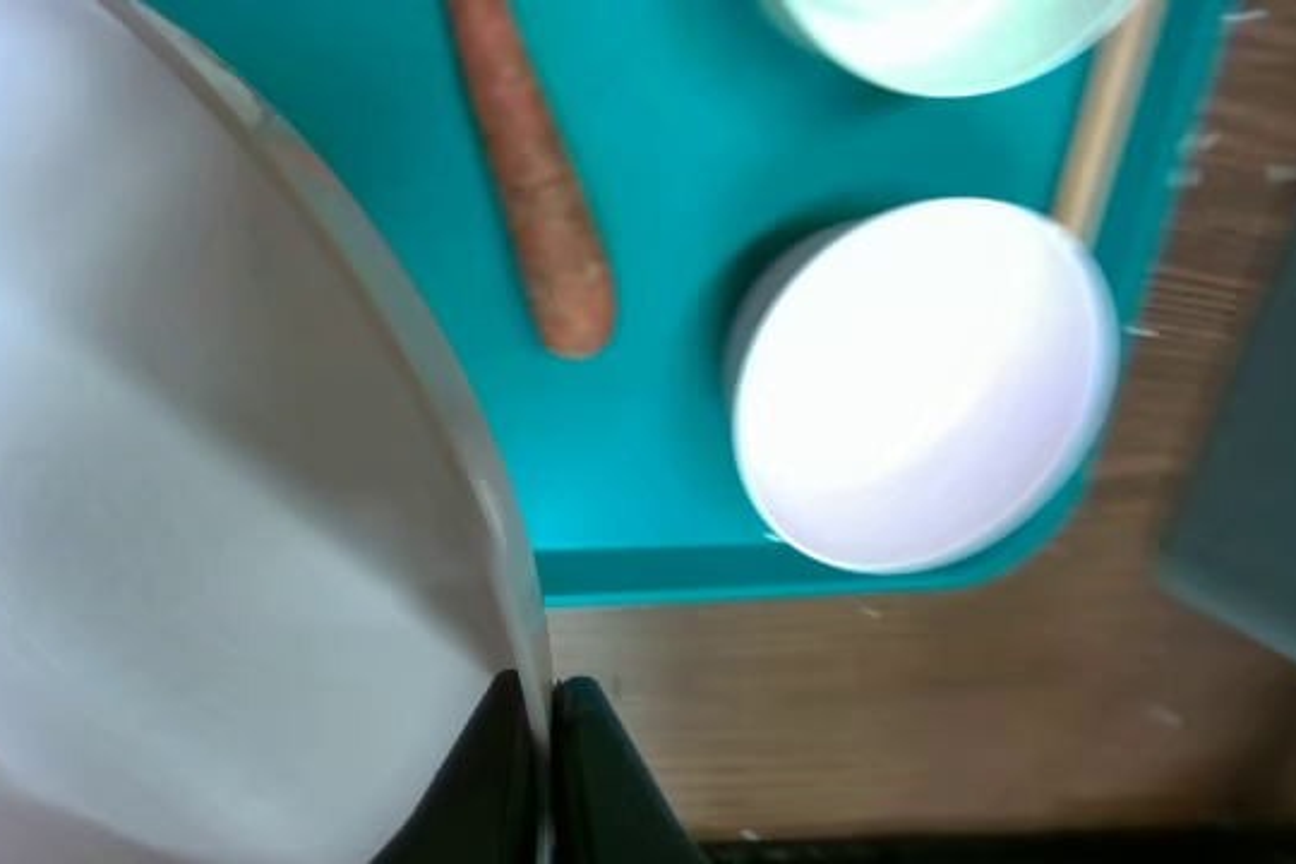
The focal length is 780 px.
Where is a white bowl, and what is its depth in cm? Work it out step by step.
Position in the image: (925, 344)
Endpoints: (870, 218), (980, 548)
Size in pixels = √((980 - 870)² + (548 - 218)²) = 348 px
Physical size ≈ 11.3 cm
Depth = focal length · physical size / size in pixels = 780 · 11.3 / 348 = 25.3 cm
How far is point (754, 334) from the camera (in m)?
0.246
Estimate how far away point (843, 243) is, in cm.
23.8
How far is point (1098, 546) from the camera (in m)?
0.330
